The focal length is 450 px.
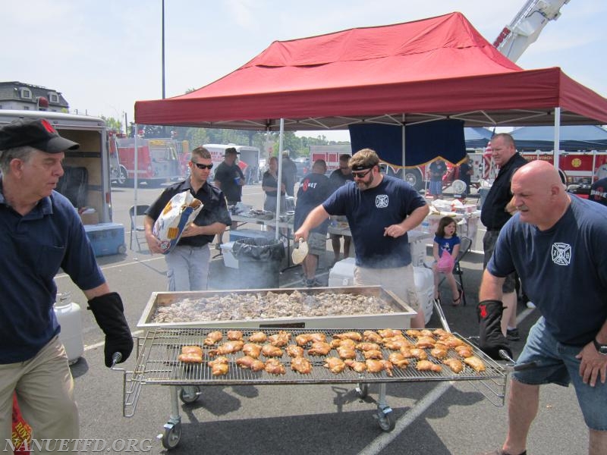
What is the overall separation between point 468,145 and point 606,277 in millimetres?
18809

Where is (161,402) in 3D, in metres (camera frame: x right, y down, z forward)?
(-1.14, 1.40, 3.56)

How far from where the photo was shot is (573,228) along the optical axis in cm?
236

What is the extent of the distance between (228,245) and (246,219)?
0.97m

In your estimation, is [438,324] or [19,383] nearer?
[19,383]

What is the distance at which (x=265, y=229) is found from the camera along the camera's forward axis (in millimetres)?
10211

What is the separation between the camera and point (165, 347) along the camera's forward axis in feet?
10.0

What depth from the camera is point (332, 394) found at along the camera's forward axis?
12.2 feet

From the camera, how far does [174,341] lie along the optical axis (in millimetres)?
3154

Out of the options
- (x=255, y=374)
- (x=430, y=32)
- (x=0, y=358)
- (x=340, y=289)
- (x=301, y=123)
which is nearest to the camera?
(x=0, y=358)

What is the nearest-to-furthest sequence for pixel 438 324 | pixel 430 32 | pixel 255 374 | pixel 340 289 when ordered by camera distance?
pixel 255 374, pixel 340 289, pixel 438 324, pixel 430 32

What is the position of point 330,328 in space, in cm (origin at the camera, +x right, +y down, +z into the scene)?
(21, 78, 344)

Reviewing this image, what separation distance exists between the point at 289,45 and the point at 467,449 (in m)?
7.28

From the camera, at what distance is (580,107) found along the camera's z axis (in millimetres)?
4902

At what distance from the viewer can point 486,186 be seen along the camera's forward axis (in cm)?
1856

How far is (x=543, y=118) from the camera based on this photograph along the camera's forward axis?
794 cm

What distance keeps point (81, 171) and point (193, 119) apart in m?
3.91

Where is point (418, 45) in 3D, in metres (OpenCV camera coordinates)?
(1.73, -2.74, 6.70)

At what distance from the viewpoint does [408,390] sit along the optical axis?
3818mm

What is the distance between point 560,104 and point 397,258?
2.19 meters

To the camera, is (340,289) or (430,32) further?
(430,32)

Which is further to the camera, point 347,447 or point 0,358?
point 347,447

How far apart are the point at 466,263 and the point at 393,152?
8.55 ft
